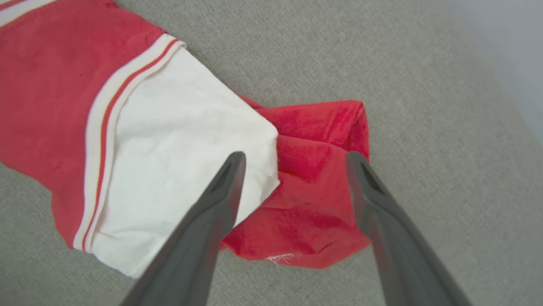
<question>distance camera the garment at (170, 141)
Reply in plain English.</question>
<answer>It's about 16.9 cm away.</answer>
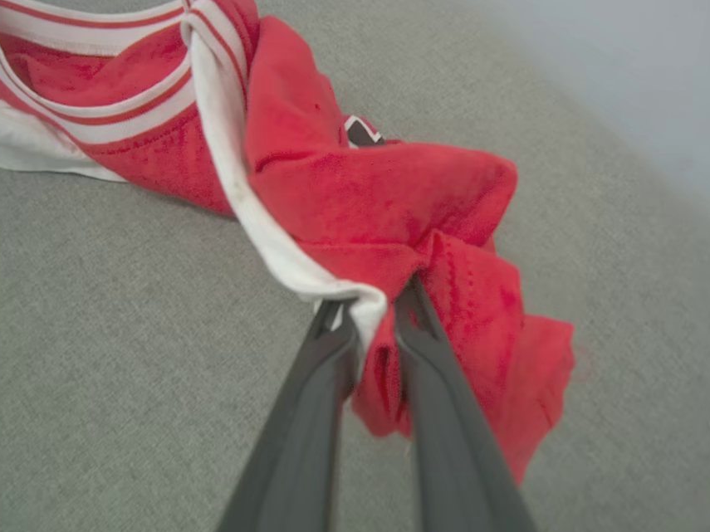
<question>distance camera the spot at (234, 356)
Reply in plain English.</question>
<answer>It's about 18.9 cm away.</answer>
